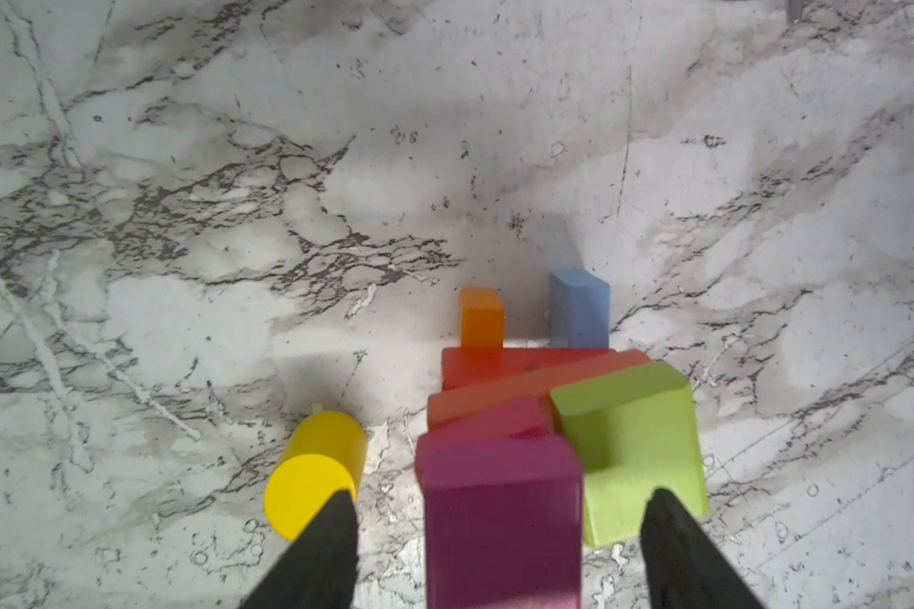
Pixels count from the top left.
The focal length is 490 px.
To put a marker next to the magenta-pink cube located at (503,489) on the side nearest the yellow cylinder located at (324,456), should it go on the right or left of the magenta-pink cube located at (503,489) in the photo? left
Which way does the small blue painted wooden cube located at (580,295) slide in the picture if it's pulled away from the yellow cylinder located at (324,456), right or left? right
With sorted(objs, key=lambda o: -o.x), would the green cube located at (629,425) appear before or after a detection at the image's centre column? before
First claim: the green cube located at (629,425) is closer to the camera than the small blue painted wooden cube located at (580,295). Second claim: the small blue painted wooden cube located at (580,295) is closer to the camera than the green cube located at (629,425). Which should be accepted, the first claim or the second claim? the first claim
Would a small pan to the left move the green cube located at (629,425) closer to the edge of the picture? yes
